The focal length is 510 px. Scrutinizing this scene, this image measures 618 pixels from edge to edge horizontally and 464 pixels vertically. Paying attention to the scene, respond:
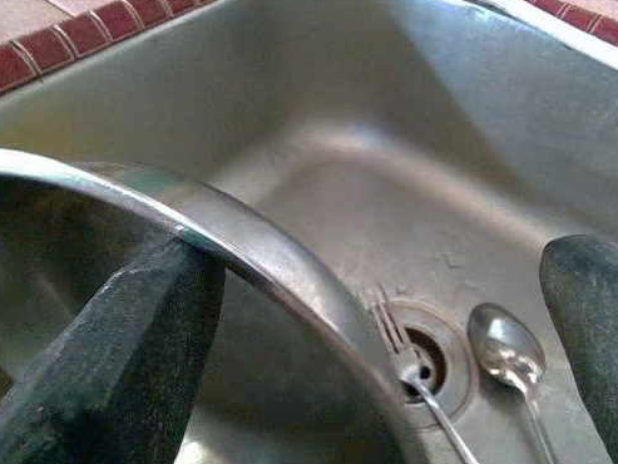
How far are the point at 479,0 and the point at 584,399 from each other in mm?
279

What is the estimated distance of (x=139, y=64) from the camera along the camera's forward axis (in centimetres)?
27.6

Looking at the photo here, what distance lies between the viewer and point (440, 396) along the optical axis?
0.303 m

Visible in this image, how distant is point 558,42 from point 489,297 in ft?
0.555

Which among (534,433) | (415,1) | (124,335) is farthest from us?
(415,1)

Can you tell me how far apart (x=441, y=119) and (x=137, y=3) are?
0.212 meters

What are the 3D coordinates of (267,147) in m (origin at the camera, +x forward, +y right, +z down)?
(0.391, -0.031, -0.065)

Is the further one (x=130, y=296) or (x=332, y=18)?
(x=332, y=18)

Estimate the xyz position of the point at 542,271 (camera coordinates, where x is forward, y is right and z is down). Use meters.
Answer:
(0.099, 0.047, 0.008)

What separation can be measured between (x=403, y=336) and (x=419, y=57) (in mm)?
190

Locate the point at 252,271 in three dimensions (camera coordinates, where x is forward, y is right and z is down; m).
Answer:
(0.078, -0.008, 0.006)

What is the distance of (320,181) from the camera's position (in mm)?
398

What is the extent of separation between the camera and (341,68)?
36.8cm

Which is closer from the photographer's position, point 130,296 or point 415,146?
point 130,296

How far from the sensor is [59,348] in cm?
6.5

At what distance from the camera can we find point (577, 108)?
0.294m

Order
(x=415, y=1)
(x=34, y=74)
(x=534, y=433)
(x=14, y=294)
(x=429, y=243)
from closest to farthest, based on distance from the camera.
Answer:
(x=14, y=294)
(x=34, y=74)
(x=534, y=433)
(x=415, y=1)
(x=429, y=243)

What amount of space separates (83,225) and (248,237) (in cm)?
7.3

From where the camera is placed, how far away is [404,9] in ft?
1.077

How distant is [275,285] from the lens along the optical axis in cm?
7.7

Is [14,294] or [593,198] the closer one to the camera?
[14,294]

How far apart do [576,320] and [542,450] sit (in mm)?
236

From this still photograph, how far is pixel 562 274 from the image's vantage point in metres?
0.089
